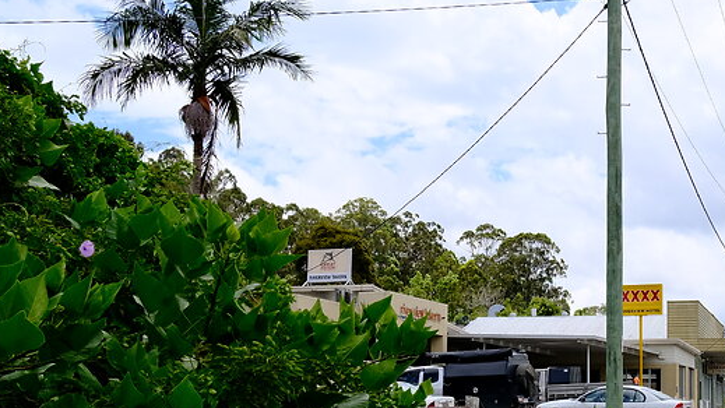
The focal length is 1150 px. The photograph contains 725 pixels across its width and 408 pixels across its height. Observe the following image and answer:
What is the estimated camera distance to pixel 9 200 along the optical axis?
12.0ft

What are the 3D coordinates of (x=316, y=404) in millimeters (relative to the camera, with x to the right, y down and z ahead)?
(-128, 566, 3264)

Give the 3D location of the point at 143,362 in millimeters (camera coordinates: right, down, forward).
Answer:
(-491, 362, 2681)

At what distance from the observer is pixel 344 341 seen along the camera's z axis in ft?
11.4

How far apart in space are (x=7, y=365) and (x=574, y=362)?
1912 inches

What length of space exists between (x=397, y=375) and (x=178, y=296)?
2.78 feet

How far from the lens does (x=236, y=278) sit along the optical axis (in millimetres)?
3349

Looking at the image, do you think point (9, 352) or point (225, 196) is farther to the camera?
point (225, 196)

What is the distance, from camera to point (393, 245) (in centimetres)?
6353

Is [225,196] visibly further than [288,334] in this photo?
Yes

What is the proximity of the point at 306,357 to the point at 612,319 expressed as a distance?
11957 millimetres

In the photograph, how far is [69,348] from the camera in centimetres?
232

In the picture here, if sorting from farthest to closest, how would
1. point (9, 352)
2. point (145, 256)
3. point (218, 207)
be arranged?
point (218, 207) > point (145, 256) > point (9, 352)

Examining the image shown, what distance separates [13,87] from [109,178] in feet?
1.53

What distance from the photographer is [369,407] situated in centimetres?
332

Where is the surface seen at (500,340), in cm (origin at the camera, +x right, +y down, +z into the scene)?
(545, 538, 4509)

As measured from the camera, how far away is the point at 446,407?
768 inches

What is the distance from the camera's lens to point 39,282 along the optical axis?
7.24 ft

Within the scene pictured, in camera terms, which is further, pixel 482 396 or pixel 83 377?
pixel 482 396

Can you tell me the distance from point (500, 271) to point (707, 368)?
13421mm

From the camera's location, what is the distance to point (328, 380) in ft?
10.8

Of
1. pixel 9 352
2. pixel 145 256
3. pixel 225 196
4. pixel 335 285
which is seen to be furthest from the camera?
pixel 225 196

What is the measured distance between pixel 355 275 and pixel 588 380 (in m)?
15.0
